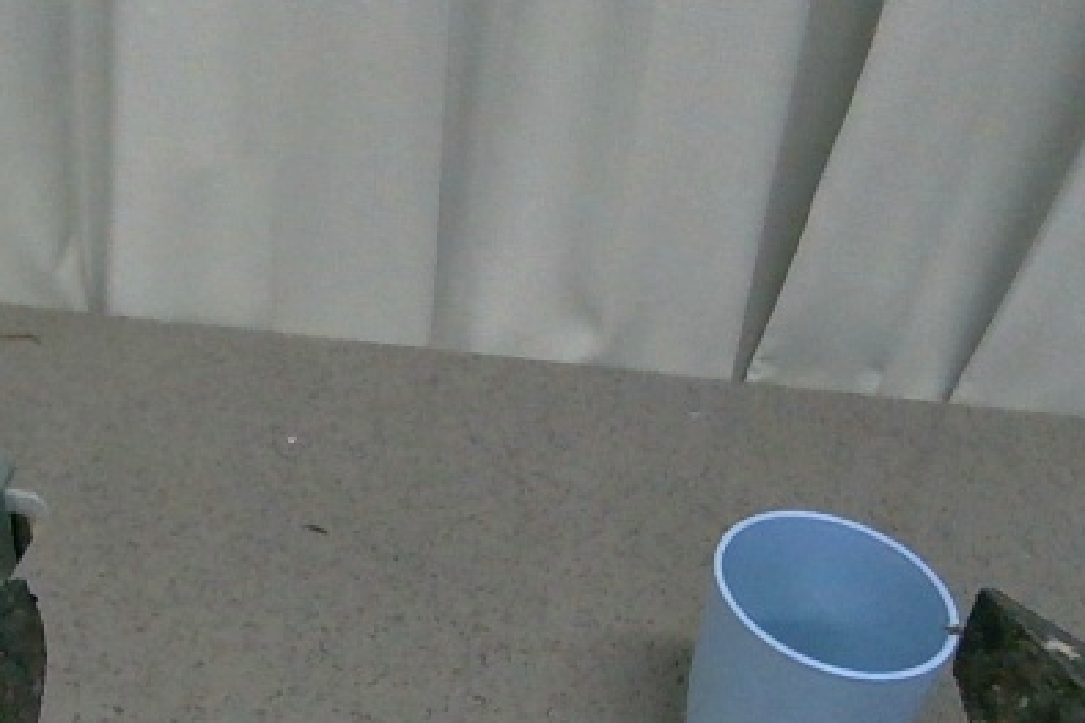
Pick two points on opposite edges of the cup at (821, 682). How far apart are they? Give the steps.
Real size ≈ 7.3 cm
Edge pixels: (693, 655), (919, 704)
Apparent size = sqrt((919 - 693)^2 + (704 - 655)^2) = 231 px
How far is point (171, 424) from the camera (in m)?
0.595
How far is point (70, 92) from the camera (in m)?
0.630
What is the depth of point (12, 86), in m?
0.622
